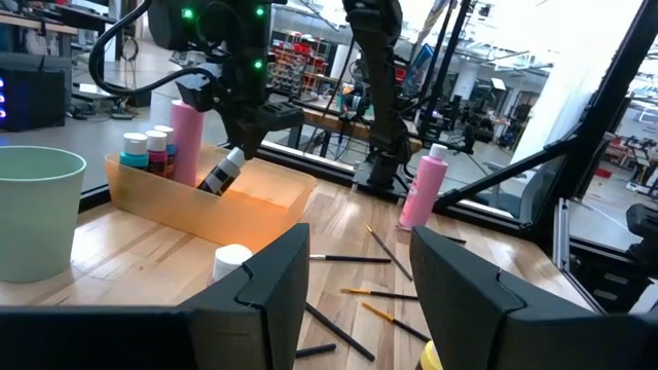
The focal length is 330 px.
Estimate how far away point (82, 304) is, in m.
0.300
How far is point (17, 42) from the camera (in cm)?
252.3
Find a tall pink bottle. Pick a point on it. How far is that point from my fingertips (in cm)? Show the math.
Where the fingertips would meet: at (362, 246), depth ≈ 11.0 cm
Tall pink bottle: at (188, 139), depth ≈ 52.2 cm
Forward = object depth − fingertip depth = 52.2 − 11.0 = 41.2 cm
Right of the fingertips ≈ -23.5 cm
Down from the fingertips ≈ -9.6 cm
Distance = √(forward² + right² + down²) = √(41.2² + (-23.5)² + (-9.6)²) = 48.4 cm
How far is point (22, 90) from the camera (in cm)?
251.3
